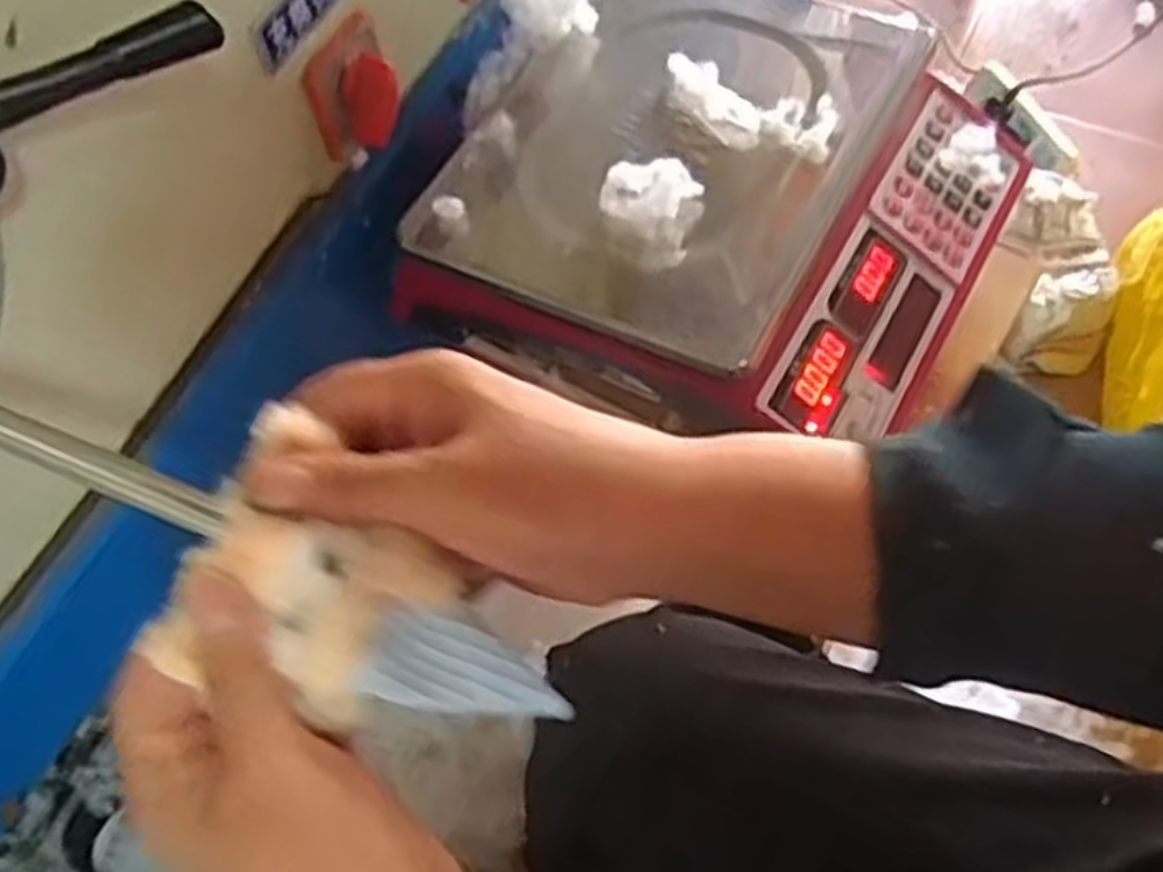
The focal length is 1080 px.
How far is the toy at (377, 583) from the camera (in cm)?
30.8
